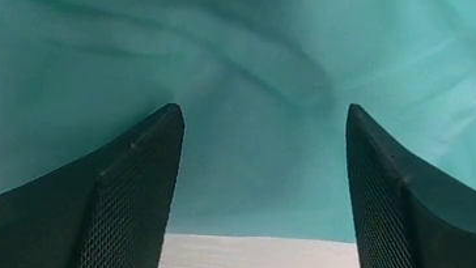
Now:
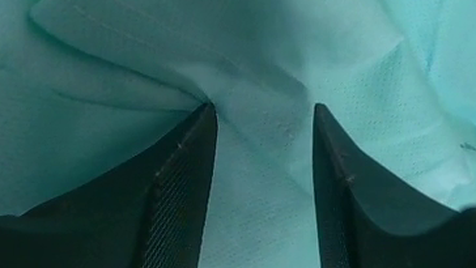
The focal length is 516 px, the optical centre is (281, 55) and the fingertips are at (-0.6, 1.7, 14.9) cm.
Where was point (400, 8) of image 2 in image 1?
out of view
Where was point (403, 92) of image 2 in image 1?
[409, 10]
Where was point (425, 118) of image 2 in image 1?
[436, 34]
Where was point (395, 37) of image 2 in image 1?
out of view
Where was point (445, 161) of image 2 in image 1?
[467, 77]
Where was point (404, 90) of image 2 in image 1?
[410, 9]
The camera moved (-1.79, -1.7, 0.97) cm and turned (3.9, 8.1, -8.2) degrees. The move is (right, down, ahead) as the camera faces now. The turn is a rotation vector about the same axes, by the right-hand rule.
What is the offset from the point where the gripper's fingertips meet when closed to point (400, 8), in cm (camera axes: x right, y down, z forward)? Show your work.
Same point in image 1: out of view, so can't triangulate
Depth by eye: about 17.2 cm
Right of the camera = (x - centre x) * depth / focal length = (400 - 281) * 17.2 / 516 = 4.0 cm
Down from the camera = (y - centre y) * depth / focal length = (8 - 55) * 17.2 / 516 = -1.6 cm
Offset = (right, down, depth) - fingertips = (4.0, -1.6, 17.2) - (-0.6, 1.7, 14.9) = (4.6, -3.3, 2.3) cm
Would closing now pinch that exact spot? no
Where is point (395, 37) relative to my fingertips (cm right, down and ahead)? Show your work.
Same point in image 1: out of view, so can't triangulate
Depth by eye: about 16.7 cm
Right of the camera = (x - centre x) * depth / focal length = (395 - 281) * 16.7 / 516 = 3.7 cm
Down from the camera = (y - centre y) * depth / focal length = (37 - 55) * 16.7 / 516 = -0.6 cm
Offset = (right, down, depth) - fingertips = (3.7, -0.6, 16.7) - (-0.6, 1.7, 14.9) = (4.3, -2.3, 1.8) cm
Would closing now pinch that exact spot? no
